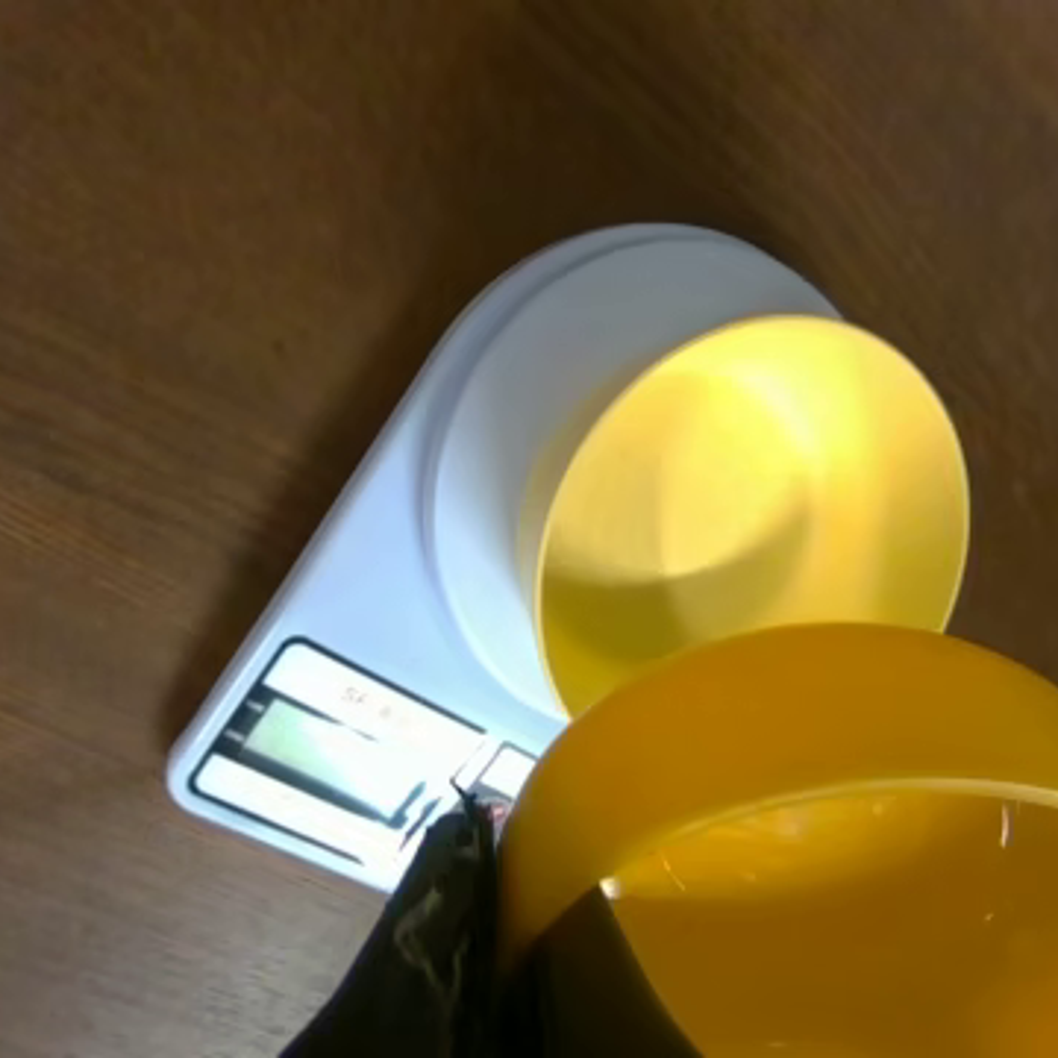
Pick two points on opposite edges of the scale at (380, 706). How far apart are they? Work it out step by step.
True span ≈ 21.0 cm
Edges: (291, 850), (702, 231)
Apparent span = √((702 - 291)² + (850 - 231)²) = 743 px
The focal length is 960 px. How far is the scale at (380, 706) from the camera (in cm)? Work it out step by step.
Depth = focal length · true span / apparent span = 960 · 21.0 / 743 = 27.1 cm
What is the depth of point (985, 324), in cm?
34.1
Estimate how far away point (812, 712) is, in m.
0.081
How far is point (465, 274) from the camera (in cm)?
27.2
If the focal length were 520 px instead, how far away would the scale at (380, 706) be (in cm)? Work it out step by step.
Depth = focal length · true span / apparent span = 520 · 21.0 / 743 = 14.7 cm
